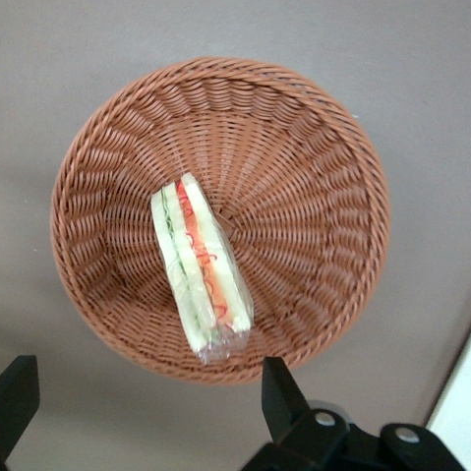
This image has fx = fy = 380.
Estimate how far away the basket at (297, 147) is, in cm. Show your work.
Real size ≈ 29.0 cm
Opposite edges: (60, 274), (379, 165)
Size in the image = √((379 − 60)² + (274 − 165)²) = 337 px
Depth = focal length × real size / size in the image = 380 × 29.0 / 337 = 32.7 cm
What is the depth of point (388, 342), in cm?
40.7
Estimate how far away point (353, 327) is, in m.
0.405
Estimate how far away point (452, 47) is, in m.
0.329
